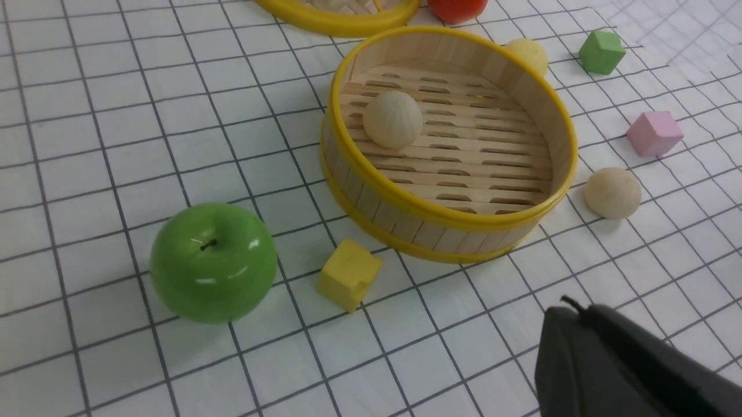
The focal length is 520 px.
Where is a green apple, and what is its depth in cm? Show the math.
Location: (212, 259)
Endpoints: (150, 263), (276, 263)
Size in the image = 276 - 150 = 126 px
Actual size ≈ 7.8 cm
Distance = focal length · actual size / size in the image = 520 · 7.8 / 126 = 32.2 cm
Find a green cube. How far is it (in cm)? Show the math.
Location: (601, 51)
Endpoints: (585, 41), (617, 64)
Size in the image = √((617 - 585)² + (64 - 41)²) = 39 px
Actual size ≈ 4.6 cm
Distance = focal length · actual size / size in the image = 520 · 4.6 / 39 = 61.3 cm
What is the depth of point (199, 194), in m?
0.42
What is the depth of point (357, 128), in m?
0.46
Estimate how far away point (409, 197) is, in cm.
38.6
